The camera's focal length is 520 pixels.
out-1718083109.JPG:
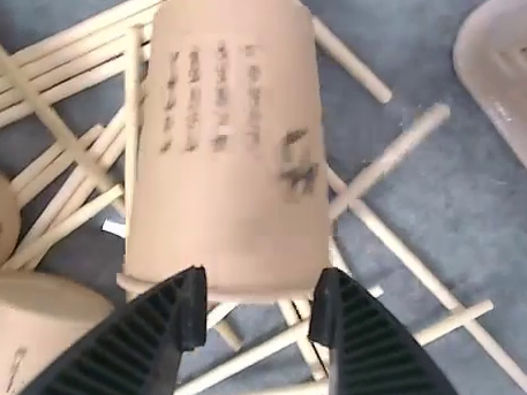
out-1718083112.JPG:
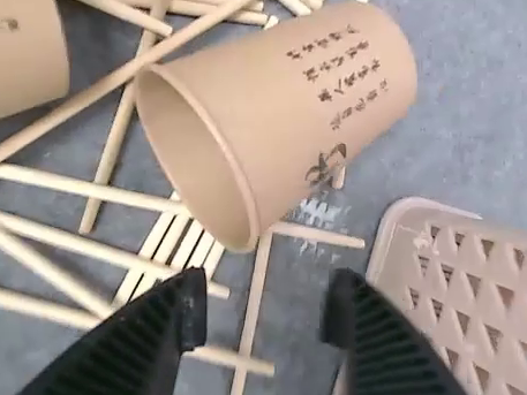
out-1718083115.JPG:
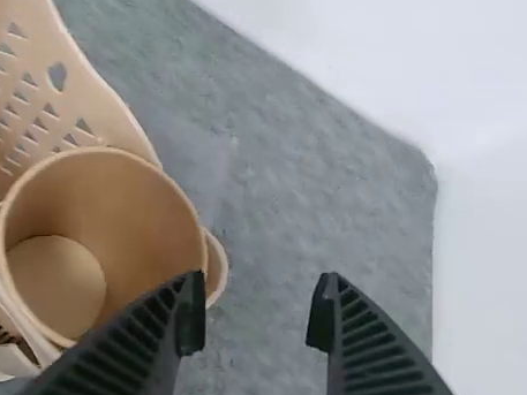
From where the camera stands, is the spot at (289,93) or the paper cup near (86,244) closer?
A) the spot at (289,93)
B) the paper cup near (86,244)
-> B) the paper cup near (86,244)
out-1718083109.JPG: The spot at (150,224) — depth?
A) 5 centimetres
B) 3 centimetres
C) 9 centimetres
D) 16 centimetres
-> D) 16 centimetres
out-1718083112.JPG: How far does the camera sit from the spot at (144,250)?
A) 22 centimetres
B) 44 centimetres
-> A) 22 centimetres
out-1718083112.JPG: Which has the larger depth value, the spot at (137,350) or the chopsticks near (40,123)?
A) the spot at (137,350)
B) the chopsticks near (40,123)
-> B) the chopsticks near (40,123)
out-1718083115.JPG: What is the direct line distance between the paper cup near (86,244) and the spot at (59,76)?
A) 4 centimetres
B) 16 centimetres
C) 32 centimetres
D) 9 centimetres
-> D) 9 centimetres
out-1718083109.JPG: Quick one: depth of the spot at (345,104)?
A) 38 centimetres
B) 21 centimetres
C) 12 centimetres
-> B) 21 centimetres
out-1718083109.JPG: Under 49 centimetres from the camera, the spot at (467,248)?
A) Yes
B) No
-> A) Yes
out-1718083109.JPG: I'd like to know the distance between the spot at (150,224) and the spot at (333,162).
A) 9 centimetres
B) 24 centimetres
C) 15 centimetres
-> A) 9 centimetres
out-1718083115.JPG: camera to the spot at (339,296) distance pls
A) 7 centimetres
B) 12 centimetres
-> B) 12 centimetres
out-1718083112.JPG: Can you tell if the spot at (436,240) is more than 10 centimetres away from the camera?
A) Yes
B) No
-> A) Yes
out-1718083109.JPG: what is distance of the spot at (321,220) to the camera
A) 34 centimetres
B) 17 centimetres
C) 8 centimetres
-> B) 17 centimetres
